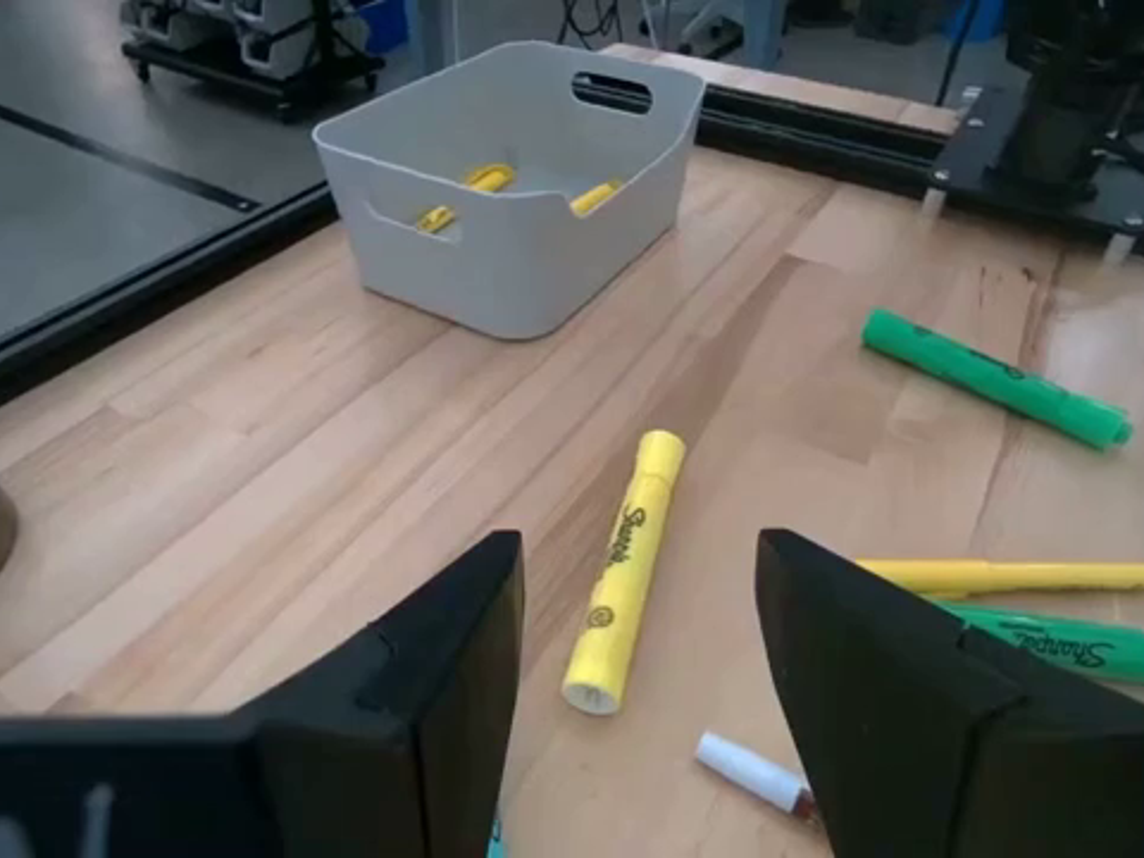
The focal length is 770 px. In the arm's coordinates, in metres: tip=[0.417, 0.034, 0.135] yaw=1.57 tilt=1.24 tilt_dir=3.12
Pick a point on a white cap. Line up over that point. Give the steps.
White cap: at (730, 761)
Spot straight below the gripper: below the image
Offset right in the image ≈ 0.042 m
Offset up in the image ≈ 0.043 m
Image right, in the arm's axes = (cos(yaw), sin(yaw)) = (cos(1.57), sin(1.57)) = (0.001, 1.000)
Image up, in the arm's axes = (-sin(yaw), cos(yaw)) = (-1.000, 0.001)
Move = offset right · image right + offset up · image up = 0.042 · (0.001, 1.000) + 0.043 · (-1.000, 0.001) = (-0.043, 0.042) m
Goal = tip + move = (0.417, 0.034) + (-0.043, 0.042) = (0.374, 0.076) m
Length of the move = √((-0.043)² + 0.042²) = 0.060 m
Already lined up (within 0.02 m)? 0.060 ≥ 0.02, so no
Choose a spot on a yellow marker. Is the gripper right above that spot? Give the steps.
Yellow marker: at (604, 647)
Spot straight below the gripper: below the image
Offset right in the image ≈ 0.005 m
Offset up in the image ≈ 0.073 m
Image right, in the arm's axes = (cos(yaw), sin(yaw)) = (cos(1.57), sin(1.57)) = (0.001, 1.000)
Image up, in the arm's axes = (-sin(yaw), cos(yaw)) = (-1.000, 0.001)
Move = offset right · image right + offset up · image up = 0.005 · (0.001, 1.000) + 0.073 · (-1.000, 0.001) = (-0.073, 0.005) m
Goal = tip + move = (0.417, 0.034) + (-0.073, 0.005) = (0.344, 0.039) m
Length of the move = √((-0.073)² + 0.005²) = 0.073 m
Lined up (within 0.02 m)? 0.073 ≥ 0.02, so no
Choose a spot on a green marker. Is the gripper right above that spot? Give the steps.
Green marker: at (959, 365)
Spot straight below the gripper: below the image
Offset right in the image ≈ 0.175 m
Offset up in the image ≈ 0.227 m
Image right, in the arm's axes = (cos(yaw), sin(yaw)) = (cos(1.57), sin(1.57)) = (0.001, 1.000)
Image up, in the arm's axes = (-sin(yaw), cos(yaw)) = (-1.000, 0.001)
Move = offset right · image right + offset up · image up = 0.175 · (0.001, 1.000) + 0.227 · (-1.000, 0.001) = (-0.227, 0.175) m
Goal = tip + move = (0.417, 0.034) + (-0.227, 0.175) = (0.190, 0.209) m
Length of the move = √((-0.227)² + 0.175²) = 0.287 m
Lined up (within 0.02 m)? 0.287 ≥ 0.02, so no
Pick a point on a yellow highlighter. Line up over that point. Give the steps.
Yellow highlighter: at (947, 580)
Spot straight below the gripper: below the image
Offset right in the image ≈ 0.128 m
Offset up in the image ≈ 0.106 m
Image right, in the arm's axes = (cos(yaw), sin(yaw)) = (cos(1.57), sin(1.57)) = (0.001, 1.000)
Image up, in the arm's axes = (-sin(yaw), cos(yaw)) = (-1.000, 0.001)
Move = offset right · image right + offset up · image up = 0.128 · (0.001, 1.000) + 0.106 · (-1.000, 0.001) = (-0.106, 0.128) m
Goal = tip + move = (0.417, 0.034) + (-0.106, 0.128) = (0.311, 0.162) m
Length of the move = √((-0.106)² + 0.128²) = 0.166 m
Already lined up (within 0.02 m)? 0.166 ≥ 0.02, so no
